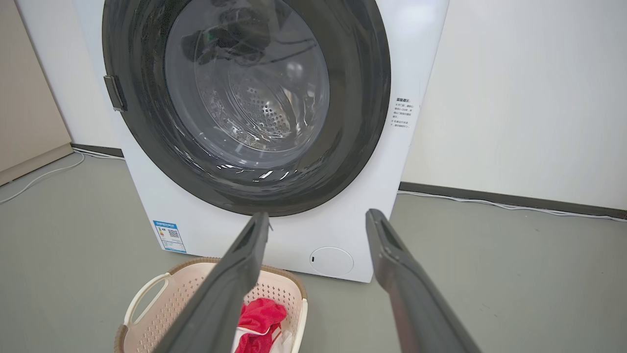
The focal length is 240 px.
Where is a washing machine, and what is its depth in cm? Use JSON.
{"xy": [266, 88], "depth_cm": 47.2}
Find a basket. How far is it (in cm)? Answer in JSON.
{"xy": [279, 287], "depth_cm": 53.4}
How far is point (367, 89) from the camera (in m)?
0.397
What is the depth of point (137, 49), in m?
0.407
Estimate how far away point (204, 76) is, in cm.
46.5
